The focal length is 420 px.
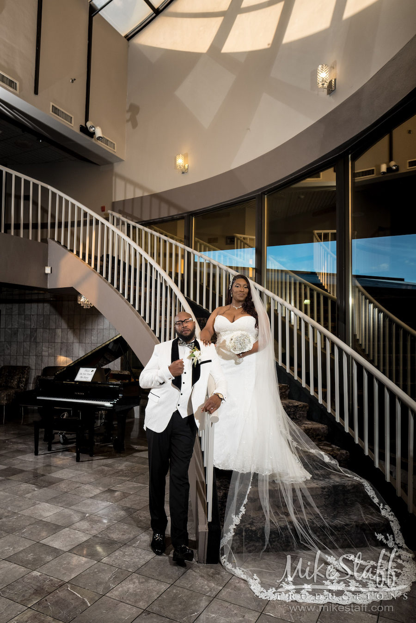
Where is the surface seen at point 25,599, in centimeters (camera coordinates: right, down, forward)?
(-114, 181, 263)

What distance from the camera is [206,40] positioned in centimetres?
822

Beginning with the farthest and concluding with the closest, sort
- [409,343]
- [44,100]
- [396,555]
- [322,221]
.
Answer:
1. [44,100]
2. [322,221]
3. [409,343]
4. [396,555]

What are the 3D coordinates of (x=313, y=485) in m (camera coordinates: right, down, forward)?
(0.89, 1.48, 3.56)

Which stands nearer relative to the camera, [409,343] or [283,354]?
[409,343]

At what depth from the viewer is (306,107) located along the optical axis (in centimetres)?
622

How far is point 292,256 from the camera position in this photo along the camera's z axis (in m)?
6.65

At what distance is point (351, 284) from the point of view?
5.24 m

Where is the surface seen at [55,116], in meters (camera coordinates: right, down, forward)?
(-2.92, -3.75, 8.06)

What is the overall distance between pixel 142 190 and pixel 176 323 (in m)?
6.65

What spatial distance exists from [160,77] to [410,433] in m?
8.75

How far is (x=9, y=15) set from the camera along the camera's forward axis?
7176mm

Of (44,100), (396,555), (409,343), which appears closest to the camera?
(396,555)

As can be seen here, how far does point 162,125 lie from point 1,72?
10.4ft

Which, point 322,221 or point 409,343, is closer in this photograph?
point 409,343

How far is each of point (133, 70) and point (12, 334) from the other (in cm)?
722

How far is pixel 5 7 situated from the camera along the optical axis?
7.13m

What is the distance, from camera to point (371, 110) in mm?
4773

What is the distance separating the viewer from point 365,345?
5117 mm

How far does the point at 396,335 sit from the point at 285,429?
203 centimetres

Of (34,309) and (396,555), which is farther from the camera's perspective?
(34,309)

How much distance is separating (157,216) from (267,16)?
4.04 meters

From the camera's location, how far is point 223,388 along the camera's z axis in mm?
3131
